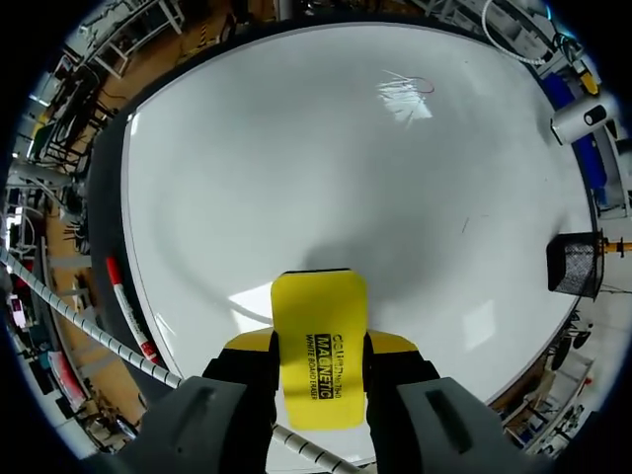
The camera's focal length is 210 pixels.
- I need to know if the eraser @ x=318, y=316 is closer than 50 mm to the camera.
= No.
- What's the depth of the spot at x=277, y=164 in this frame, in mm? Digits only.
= 165
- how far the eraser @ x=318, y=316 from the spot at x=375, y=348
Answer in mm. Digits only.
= 30
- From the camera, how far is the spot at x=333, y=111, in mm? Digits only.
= 166
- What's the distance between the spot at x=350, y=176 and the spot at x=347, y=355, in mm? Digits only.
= 133
